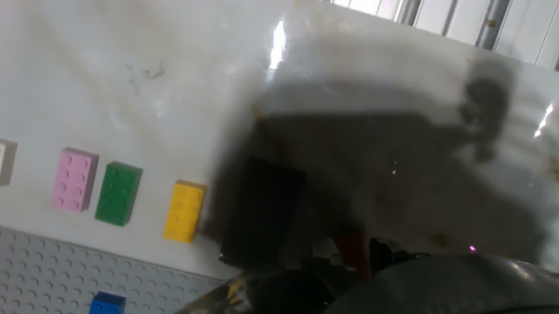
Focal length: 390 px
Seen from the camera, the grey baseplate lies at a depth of 22.4 cm.
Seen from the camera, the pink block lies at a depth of 20.6 cm.
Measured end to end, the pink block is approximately 3.1 cm.
